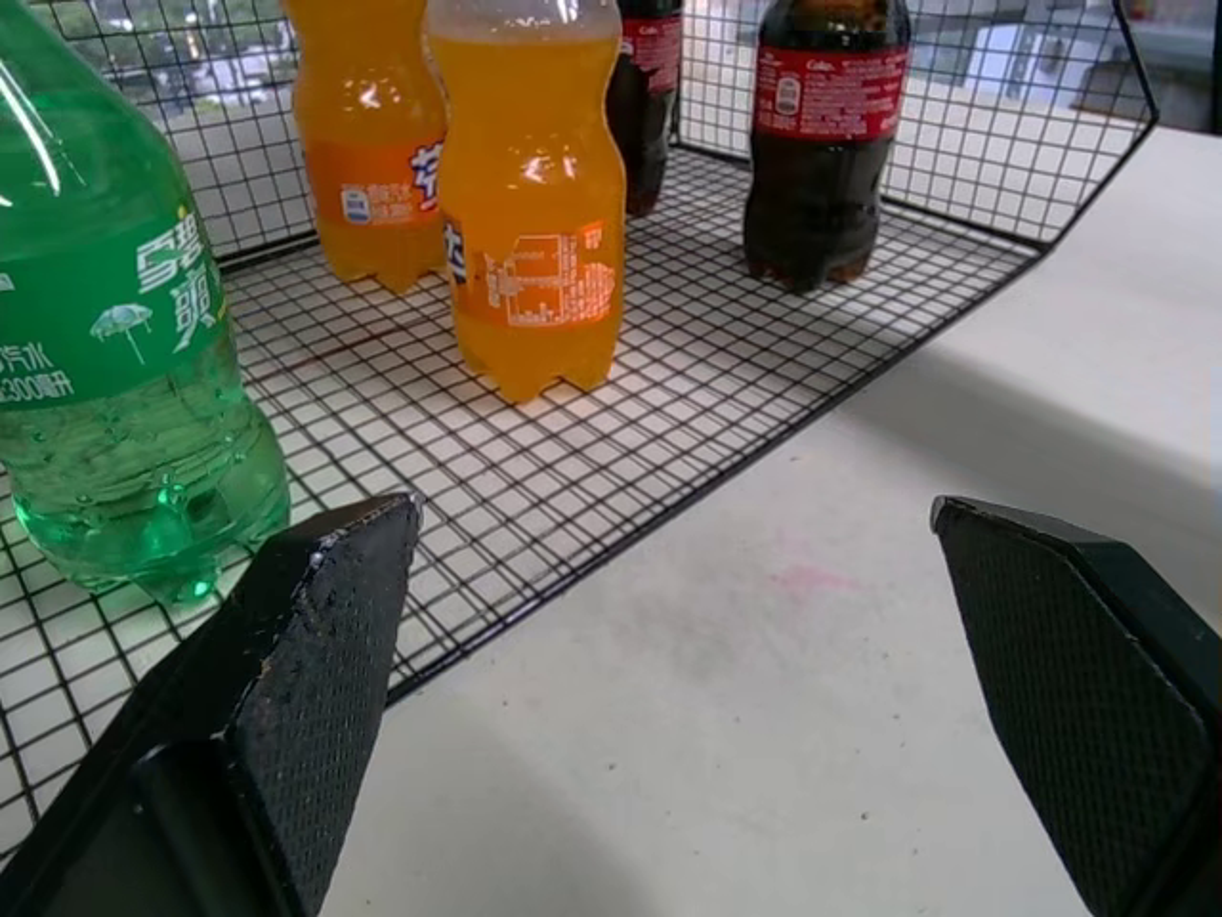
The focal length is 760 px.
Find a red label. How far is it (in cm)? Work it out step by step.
Pixel: (812, 94)
Opposite edges: (757, 92), (900, 96)
Size in the image = √((900 − 757)² + (96 − 92)²) = 143 px
True size ≈ 5.6 cm
Depth = focal length × true size / size in the image = 760 × 5.6 / 143 = 29.8 cm
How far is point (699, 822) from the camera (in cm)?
15.4
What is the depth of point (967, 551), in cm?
9.6
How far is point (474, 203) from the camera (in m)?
0.227
